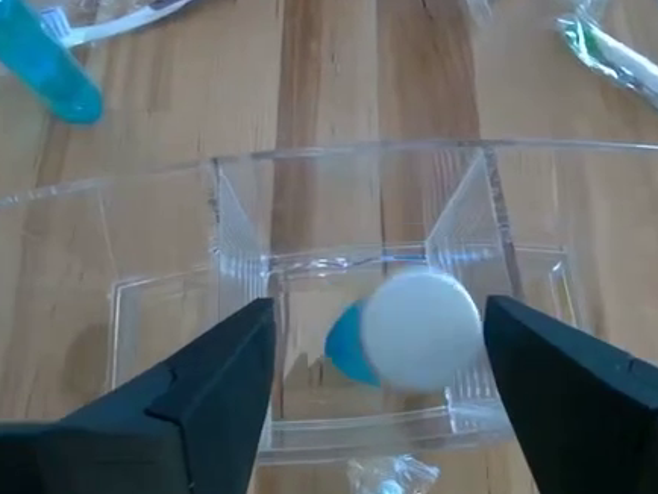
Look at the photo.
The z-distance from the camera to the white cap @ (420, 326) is 3 inches.
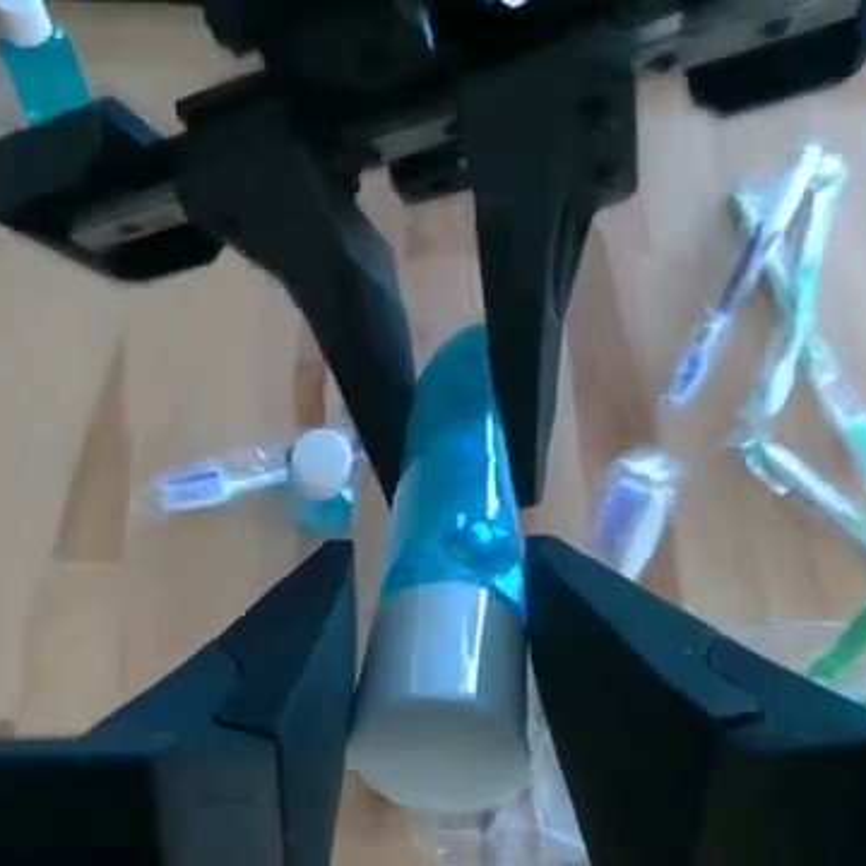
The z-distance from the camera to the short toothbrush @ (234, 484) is 15 inches.
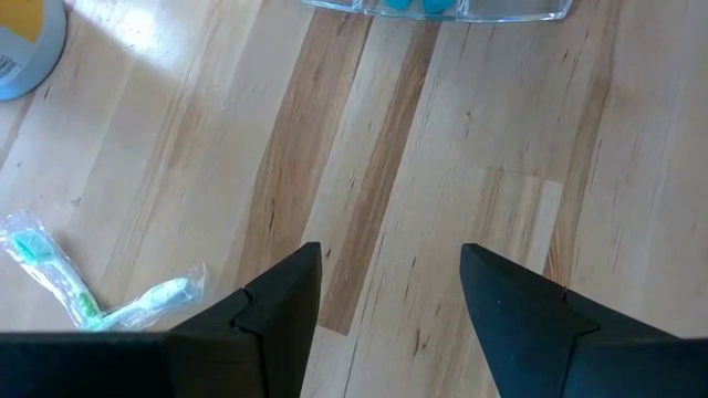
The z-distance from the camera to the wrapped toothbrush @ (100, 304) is 9 inches.
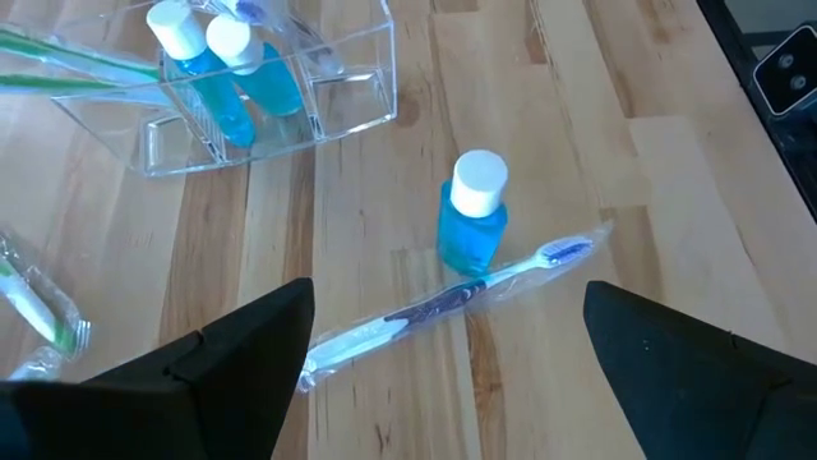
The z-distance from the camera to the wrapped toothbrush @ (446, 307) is 10 inches.
